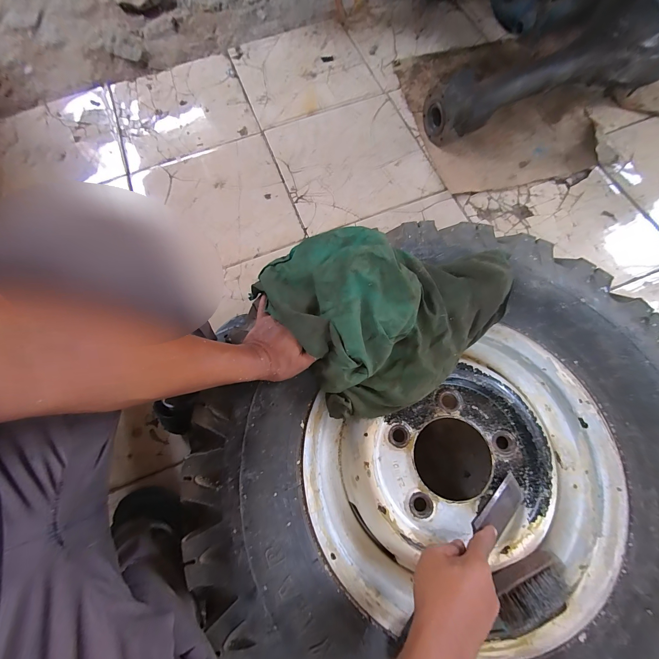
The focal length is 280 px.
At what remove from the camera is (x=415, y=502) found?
41.3cm

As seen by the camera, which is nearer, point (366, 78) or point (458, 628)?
point (458, 628)

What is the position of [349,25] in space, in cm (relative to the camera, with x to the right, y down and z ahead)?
(7.0, -105.1, 97.9)

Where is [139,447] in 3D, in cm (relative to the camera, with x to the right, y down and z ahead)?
(-40.1, 24.8, 59.8)

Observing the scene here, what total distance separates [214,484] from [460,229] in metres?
0.559

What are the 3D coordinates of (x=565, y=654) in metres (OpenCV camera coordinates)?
(0.277, 0.381, 0.333)

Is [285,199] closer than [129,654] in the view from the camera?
No

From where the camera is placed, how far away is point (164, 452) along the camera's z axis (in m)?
0.584

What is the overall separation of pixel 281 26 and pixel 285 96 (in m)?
0.356

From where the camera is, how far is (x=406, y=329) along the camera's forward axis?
0.404m

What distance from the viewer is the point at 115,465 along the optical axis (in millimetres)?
587

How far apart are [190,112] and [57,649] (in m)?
1.143

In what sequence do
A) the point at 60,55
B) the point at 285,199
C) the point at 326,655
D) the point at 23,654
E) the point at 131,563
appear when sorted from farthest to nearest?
the point at 60,55, the point at 285,199, the point at 131,563, the point at 326,655, the point at 23,654

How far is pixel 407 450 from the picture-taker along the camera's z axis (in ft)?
1.412

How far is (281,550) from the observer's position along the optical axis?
35.6 centimetres

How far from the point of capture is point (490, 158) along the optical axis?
785 mm

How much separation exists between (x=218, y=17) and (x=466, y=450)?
1554 millimetres

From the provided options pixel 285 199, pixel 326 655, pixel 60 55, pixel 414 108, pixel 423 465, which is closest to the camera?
pixel 326 655

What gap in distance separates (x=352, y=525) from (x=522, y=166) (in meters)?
0.959

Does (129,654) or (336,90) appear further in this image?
(336,90)

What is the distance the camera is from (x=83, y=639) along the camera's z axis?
231mm

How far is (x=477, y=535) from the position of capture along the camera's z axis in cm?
33.7

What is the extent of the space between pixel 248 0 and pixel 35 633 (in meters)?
1.681
